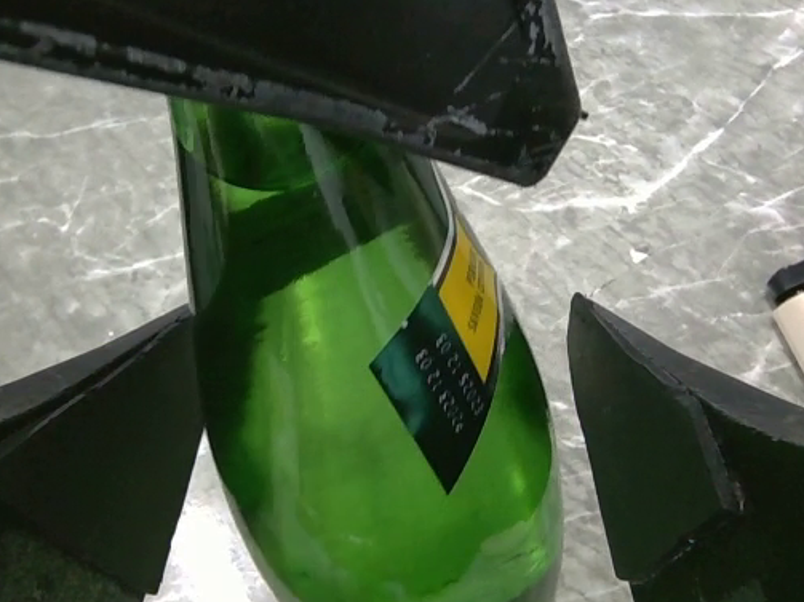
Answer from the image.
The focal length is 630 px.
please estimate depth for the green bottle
89 millimeters
